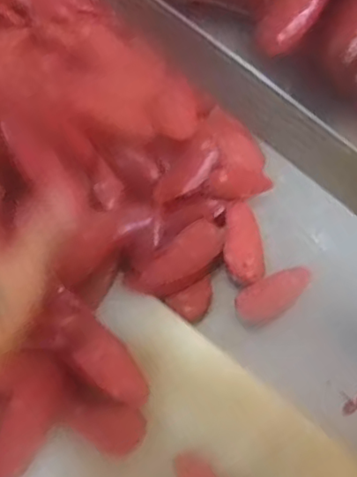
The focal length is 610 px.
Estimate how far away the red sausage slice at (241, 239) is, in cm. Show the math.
Opposite edges: (238, 201), (246, 286)
Physical size ≈ 7.2 cm
Apparent size = √((246 - 238)² + (286 - 201)²) = 85 px
Depth = focal length · physical size / apparent size = 610 · 7.2 / 85 = 51.7 cm
